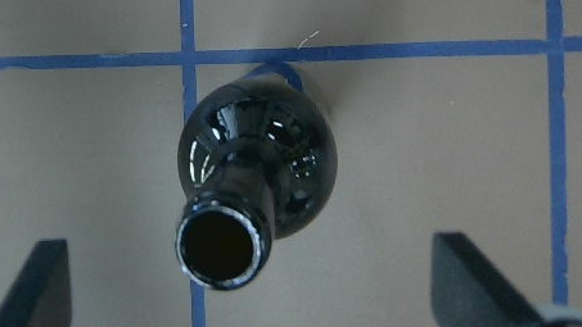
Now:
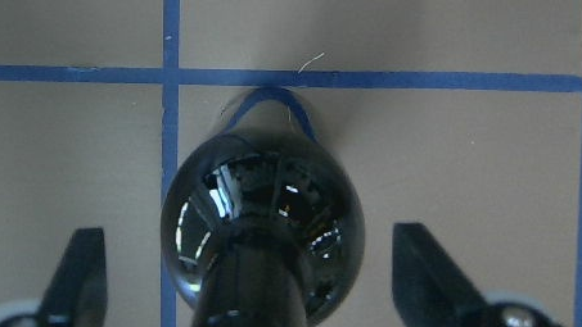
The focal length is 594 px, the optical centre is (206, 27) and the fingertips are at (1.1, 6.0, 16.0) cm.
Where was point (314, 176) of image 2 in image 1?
[296, 115]
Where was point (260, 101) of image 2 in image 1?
[263, 73]
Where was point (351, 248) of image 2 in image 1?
[324, 171]
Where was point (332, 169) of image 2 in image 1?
[312, 111]
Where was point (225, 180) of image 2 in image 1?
[224, 117]
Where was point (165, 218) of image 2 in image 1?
[180, 155]
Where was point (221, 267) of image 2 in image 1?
[215, 173]
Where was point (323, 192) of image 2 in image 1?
[303, 128]
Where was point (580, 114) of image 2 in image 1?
[545, 73]
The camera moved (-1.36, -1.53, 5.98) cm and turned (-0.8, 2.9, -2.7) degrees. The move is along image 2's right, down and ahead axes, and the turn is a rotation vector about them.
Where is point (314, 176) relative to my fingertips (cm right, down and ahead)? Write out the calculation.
In image 1: (296, 115)
Lens distortion: small
With the camera's turn undone = (296, 115) rotated by (0.8, -2.9, 2.7) degrees = (261, 109)
Shift in y = 109 − 176 = -67 px
Pixels from centre = 109 − 27 = 82 px
Depth = (focal length × move down − pixels from centre × move ahead) ÷ shift = (594 × (-1.53) − 82 × 5.98) ÷ (-67) = (-908.82 − 490.36) ÷ (-67) = -1399.18 ÷ (-67) = 20.9 cm
Right of the camera = (x − centre x) × depth ÷ focal length = (314 − 206) × 20.9 ÷ 594 = 3.8 cm
Down from the camera = (y − centre y) × depth ÷ focal length = (176 − 27) × 20.9 ÷ 594 = 5.2 cm
Offset = (right, down, depth) − fingertips = (3.8, 5.2, 20.9) − (1.1, 6.0, 16.0) = (2.7, -0.8, 4.9) cm
Between the fingers? no
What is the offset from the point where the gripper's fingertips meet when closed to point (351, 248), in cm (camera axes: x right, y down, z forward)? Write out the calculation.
In image 1: (324, 171)
Lens distortion: small
With the camera's turn undone = (324, 171) rotated by (0.8, -2.9, 2.7) degrees = (286, 166)
Shift in y = 166 − 248 = -82 px
Pixels from centre = 166 − 27 = 139 px
Depth = (focal length × move down − pixels from centre × move ahead) ÷ shift = (594 × (-1.53) − 139 × 5.98) ÷ (-82) = (-908.82 − 831.22) ÷ (-82) = -1740.04 ÷ (-82) = 21.2 cm
Right of the camera = (x − centre x) × depth ÷ focal length = (351 − 206) × 21.2 ÷ 594 = 5.2 cm
Down from the camera = (y − centre y) × depth ÷ focal length = (248 − 27) × 21.2 ÷ 594 = 7.9 cm
Offset = (right, down, depth) − fingertips = (5.2, 7.9, 21.2) − (1.1, 6.0, 16.0) = (4.1, 1.9, 5.2) cm
Between the fingers? no
